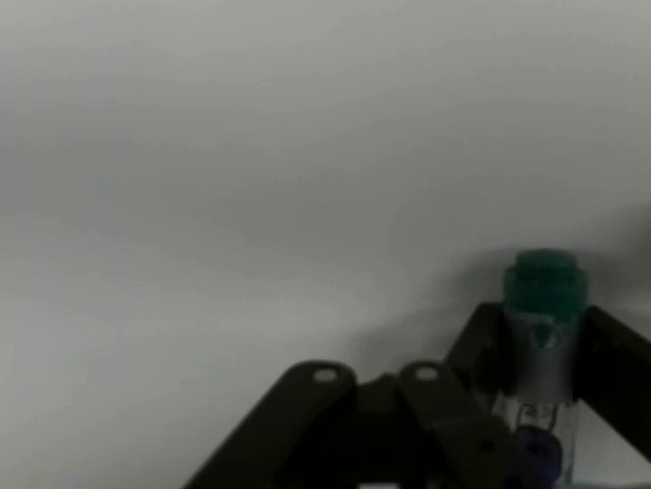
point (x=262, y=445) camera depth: 10.5 cm
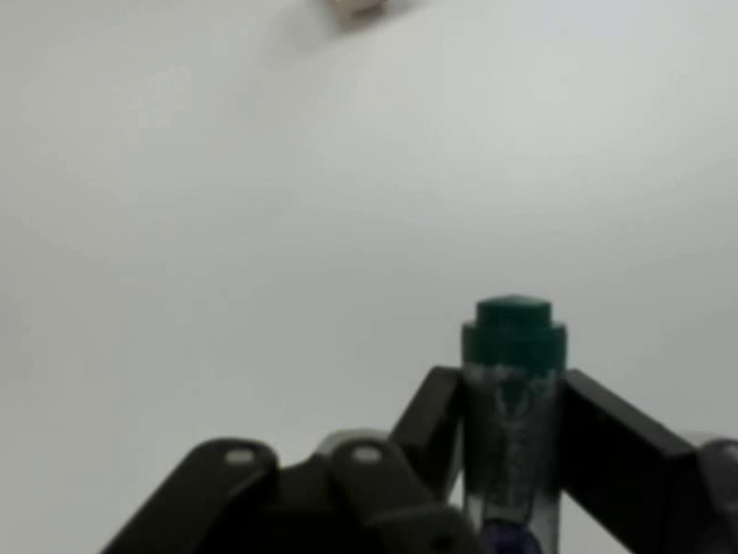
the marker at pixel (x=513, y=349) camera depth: 14.9 cm
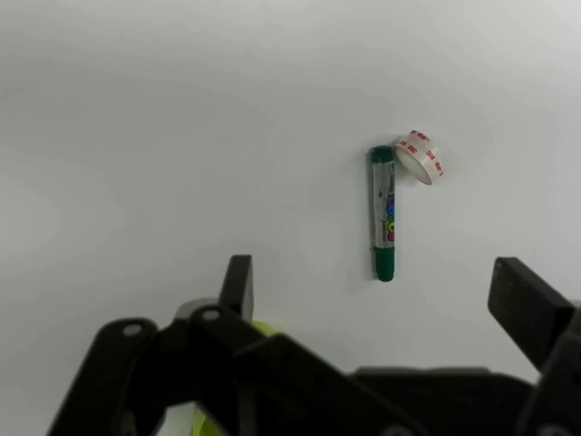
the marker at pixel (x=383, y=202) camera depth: 37.1 cm
